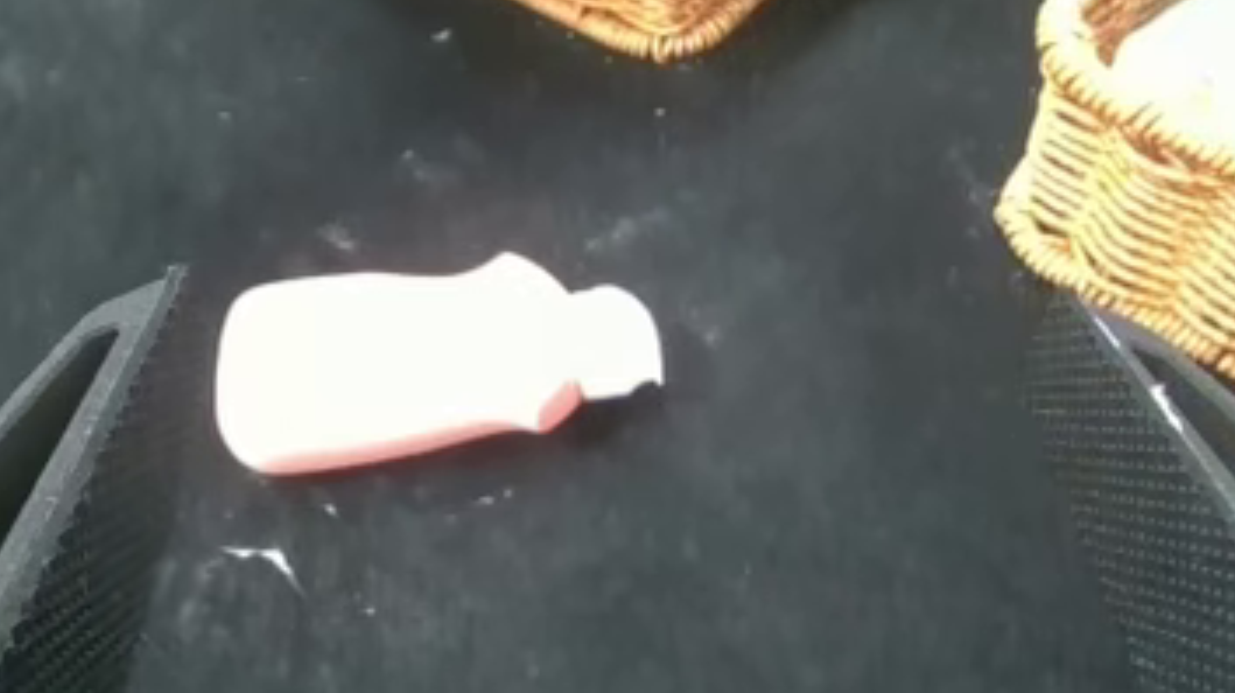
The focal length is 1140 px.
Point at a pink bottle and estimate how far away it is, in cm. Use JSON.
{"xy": [386, 365], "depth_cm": 29.5}
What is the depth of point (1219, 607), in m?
0.09
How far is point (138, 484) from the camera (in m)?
0.10
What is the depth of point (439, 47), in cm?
39.0
